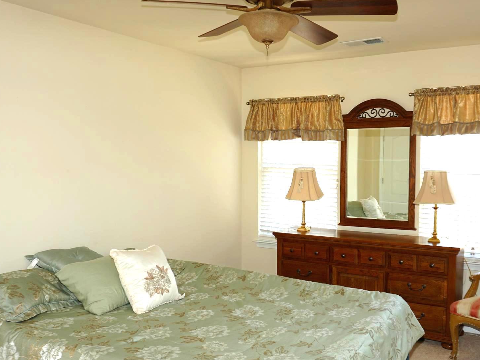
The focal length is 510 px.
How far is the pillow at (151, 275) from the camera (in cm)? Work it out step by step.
Edges: (116, 249), (144, 313)
Actual size ≈ 41.1 cm
Size in the image = √((144 − 116)² + (313 − 249)²) = 70 px
Depth = focal length × actual size / size in the image = 510 × 41.1 / 70 = 299.4 cm
